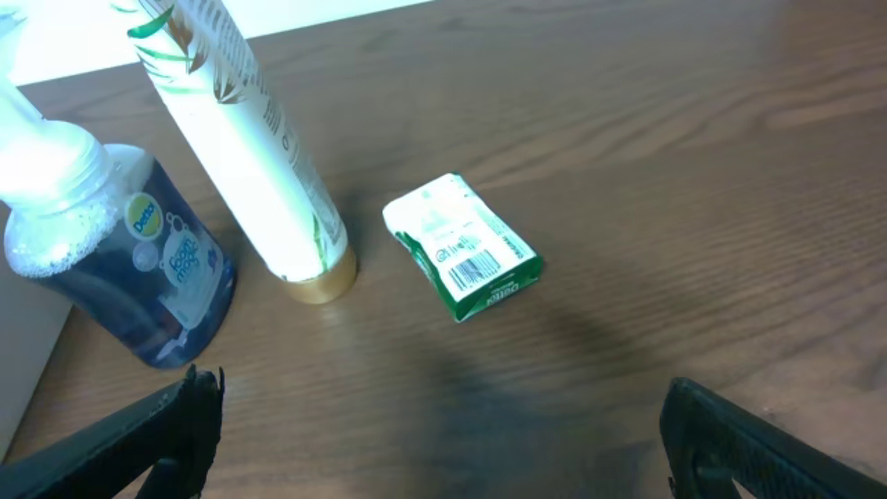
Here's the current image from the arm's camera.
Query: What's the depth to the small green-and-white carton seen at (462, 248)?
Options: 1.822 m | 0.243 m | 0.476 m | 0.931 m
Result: 0.243 m
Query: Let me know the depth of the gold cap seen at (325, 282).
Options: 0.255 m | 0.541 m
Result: 0.255 m
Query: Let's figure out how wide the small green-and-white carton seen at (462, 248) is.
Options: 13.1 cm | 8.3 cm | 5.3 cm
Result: 5.3 cm
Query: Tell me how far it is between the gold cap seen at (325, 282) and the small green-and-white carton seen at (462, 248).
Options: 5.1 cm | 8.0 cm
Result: 8.0 cm
